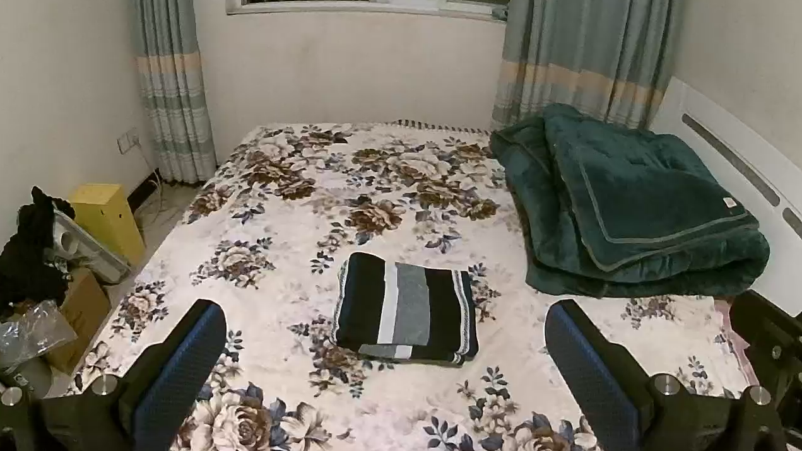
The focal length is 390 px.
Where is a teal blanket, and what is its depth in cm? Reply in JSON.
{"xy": [621, 211], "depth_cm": 79.2}
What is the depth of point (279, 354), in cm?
72.7
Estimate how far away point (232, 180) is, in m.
1.29
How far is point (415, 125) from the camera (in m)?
1.67
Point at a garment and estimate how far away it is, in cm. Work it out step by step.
Pixel: (393, 311)
Opposite edges: (338, 300), (475, 319)
Size in pixels = sqrt((475 - 338)^2 + (319 - 300)^2) = 138 px
Real size: about 27.9 cm
Depth = focal length * real size / size in pixels = 390 * 27.9 / 138 = 78.8 cm
